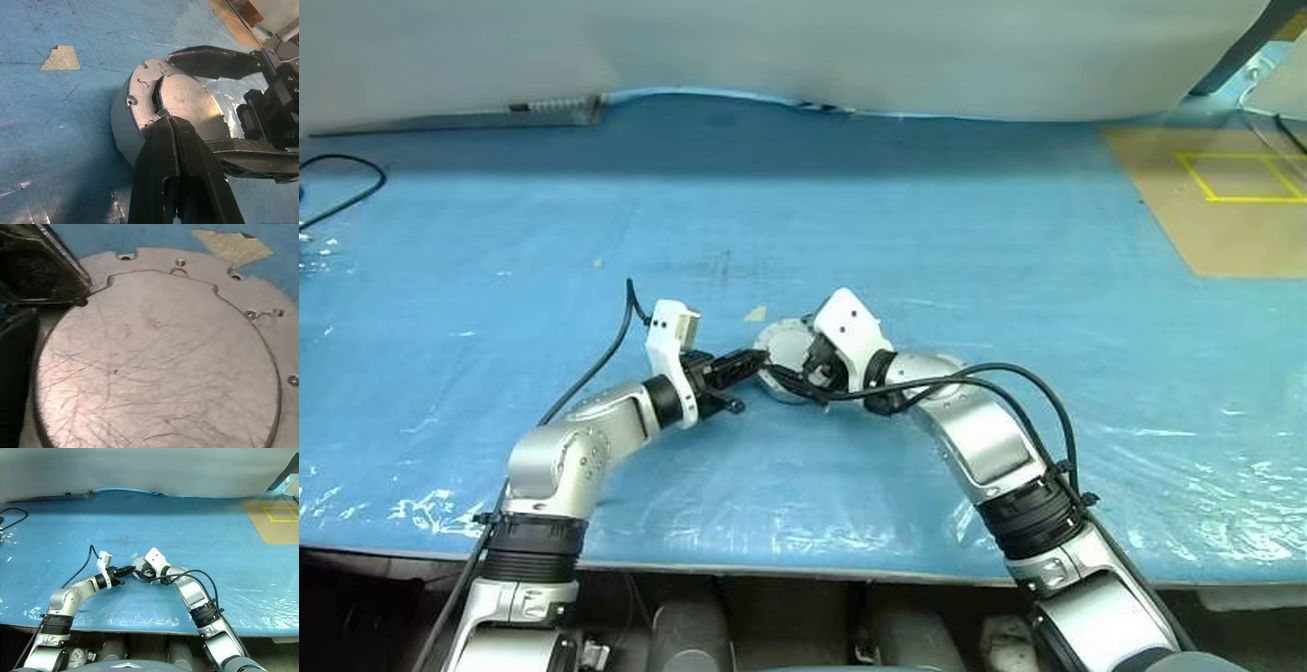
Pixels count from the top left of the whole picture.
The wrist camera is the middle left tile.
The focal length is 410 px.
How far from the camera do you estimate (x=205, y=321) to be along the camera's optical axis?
3.88 inches

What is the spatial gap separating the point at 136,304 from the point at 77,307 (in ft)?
0.05

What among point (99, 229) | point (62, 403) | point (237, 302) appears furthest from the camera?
point (99, 229)

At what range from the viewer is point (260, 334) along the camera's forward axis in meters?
0.10

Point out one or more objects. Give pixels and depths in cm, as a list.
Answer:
- lid (156, 396): 8.8 cm

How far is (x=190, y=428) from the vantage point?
84 mm

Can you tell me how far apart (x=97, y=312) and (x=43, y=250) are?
0.067 feet

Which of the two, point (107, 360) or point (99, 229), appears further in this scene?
point (99, 229)

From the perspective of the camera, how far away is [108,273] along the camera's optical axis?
0.11m

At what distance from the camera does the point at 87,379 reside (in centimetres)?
8.9

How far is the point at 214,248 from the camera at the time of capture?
181 millimetres

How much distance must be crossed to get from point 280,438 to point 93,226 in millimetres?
127

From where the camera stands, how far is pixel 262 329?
0.341ft

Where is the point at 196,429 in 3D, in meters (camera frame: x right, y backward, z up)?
(0.009, -0.084, -0.018)

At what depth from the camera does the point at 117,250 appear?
17.5 cm

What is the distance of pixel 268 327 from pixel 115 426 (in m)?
0.05

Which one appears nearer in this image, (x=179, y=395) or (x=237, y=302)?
(x=179, y=395)

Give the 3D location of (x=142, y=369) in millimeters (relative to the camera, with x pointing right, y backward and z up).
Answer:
(-2, -91, -7)
